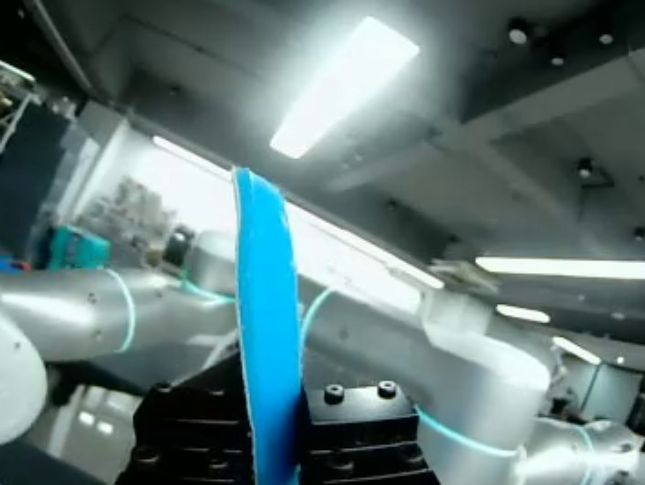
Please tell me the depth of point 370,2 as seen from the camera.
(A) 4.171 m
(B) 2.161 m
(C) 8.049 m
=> (B)
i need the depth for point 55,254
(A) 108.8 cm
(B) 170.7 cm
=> (B)
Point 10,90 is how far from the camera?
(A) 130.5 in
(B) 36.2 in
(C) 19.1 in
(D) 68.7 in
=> (A)
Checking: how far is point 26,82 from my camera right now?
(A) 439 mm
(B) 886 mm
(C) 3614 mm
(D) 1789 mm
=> (C)
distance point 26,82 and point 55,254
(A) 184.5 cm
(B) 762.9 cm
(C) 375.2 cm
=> (C)
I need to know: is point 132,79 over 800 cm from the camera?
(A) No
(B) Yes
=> (A)
